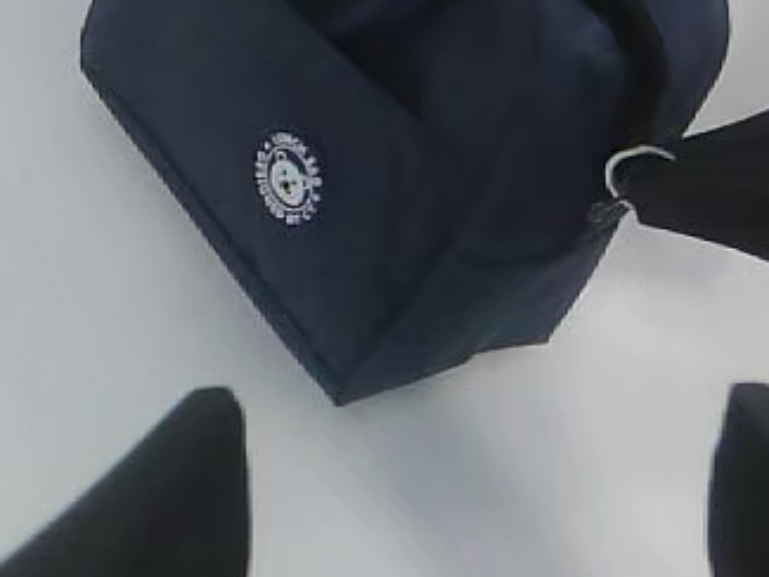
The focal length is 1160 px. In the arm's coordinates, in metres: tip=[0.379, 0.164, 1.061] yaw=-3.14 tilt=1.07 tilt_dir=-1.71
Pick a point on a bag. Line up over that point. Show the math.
Bag: at (389, 60)
Going straight down, the gripper lands: below the image
Offset right in the image ≈ 0.016 m
Offset up in the image ≈ 0.221 m
Image right, in the arm's axes = (cos(yaw), sin(yaw)) = (cos(-3.14), sin(-3.14)) = (-1.000, -0.002)
Image up, in the arm's axes = (-sin(yaw), cos(yaw)) = (0.002, -1.000)
Move = offset right × image right + offset up × image up = 0.016 × (-1.000, -0.002) + 0.221 × (0.002, -1.000) = (-0.016, -0.221) m
New position = tip + move = (0.379, 0.164) + (-0.016, -0.221) = (0.363, -0.057) m
Distance to move = √((-0.016)² + (-0.221)²) = 0.222 m
Already lined up (within 0.02 m)? 0.222 ≥ 0.02, so no
